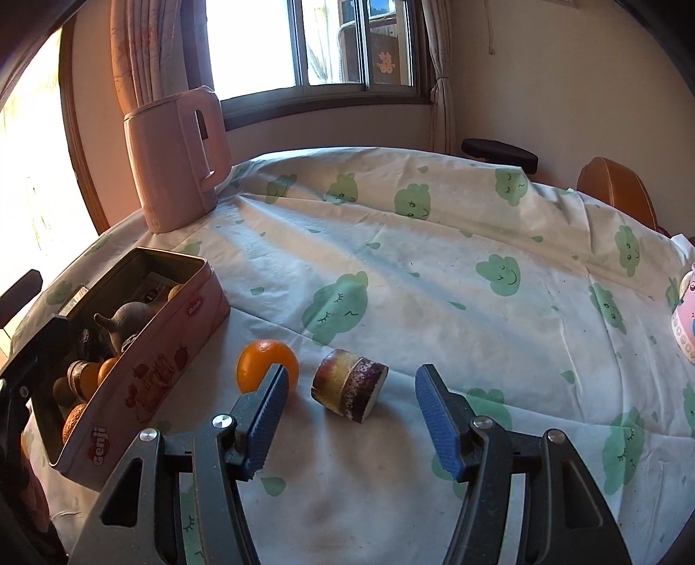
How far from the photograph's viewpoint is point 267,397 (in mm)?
92

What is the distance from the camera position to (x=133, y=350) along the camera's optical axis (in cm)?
11.9

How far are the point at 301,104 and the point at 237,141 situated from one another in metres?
0.386

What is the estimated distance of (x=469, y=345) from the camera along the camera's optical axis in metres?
0.160

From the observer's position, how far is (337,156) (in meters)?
0.327

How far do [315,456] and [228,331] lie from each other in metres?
0.115

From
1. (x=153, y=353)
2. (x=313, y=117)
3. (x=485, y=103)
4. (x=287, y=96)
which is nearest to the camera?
(x=153, y=353)

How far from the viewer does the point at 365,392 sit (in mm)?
116

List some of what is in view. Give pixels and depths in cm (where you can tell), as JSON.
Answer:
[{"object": "rectangular metal tin", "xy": [98, 439]}, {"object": "cloud-print tablecloth", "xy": [434, 279], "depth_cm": 21.3}, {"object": "window pane", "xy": [385, 63]}]

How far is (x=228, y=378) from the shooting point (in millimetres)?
155

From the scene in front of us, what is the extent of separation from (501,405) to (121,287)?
354 mm

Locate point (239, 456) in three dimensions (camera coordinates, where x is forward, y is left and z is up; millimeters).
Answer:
(64, 33, -46)

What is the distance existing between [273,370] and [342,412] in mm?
39

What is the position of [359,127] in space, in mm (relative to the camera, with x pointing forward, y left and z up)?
(1383, -58, 1043)

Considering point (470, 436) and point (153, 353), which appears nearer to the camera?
point (470, 436)

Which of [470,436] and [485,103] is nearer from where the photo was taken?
[470,436]

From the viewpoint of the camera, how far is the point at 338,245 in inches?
9.58

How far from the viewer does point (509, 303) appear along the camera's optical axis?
184 millimetres
